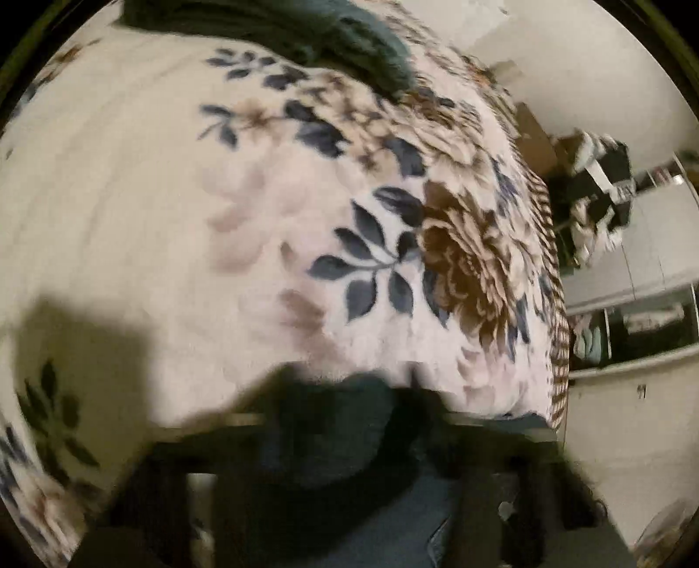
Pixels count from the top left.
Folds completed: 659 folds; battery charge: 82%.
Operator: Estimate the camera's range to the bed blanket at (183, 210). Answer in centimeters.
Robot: Approximately 10 centimetres.
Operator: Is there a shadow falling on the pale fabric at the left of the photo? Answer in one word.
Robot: Yes
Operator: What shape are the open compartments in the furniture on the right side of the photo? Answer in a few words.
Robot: Rectangular
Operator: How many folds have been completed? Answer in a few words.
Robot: 659 folds
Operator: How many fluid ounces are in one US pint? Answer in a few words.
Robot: 16 fluid ounces
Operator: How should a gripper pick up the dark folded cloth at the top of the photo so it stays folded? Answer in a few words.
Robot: Grip all layers, lift gently
